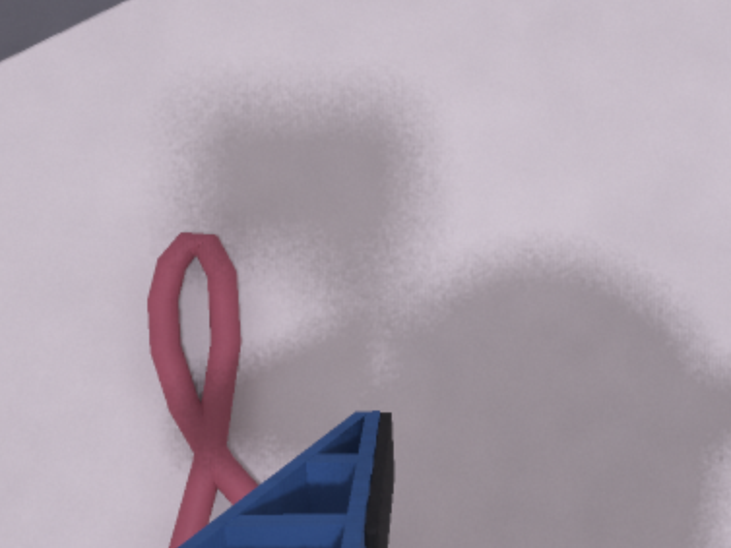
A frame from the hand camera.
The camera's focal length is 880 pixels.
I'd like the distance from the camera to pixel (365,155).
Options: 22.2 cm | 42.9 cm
22.2 cm
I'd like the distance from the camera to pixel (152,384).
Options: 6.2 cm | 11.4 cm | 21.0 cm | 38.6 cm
21.0 cm
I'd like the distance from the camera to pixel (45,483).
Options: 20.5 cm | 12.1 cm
20.5 cm
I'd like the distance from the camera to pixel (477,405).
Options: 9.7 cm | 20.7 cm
20.7 cm
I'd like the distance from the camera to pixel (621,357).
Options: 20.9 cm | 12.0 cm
20.9 cm
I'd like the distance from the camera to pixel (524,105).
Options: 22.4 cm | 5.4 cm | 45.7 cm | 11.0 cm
22.4 cm
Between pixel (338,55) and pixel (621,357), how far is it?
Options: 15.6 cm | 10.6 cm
10.6 cm
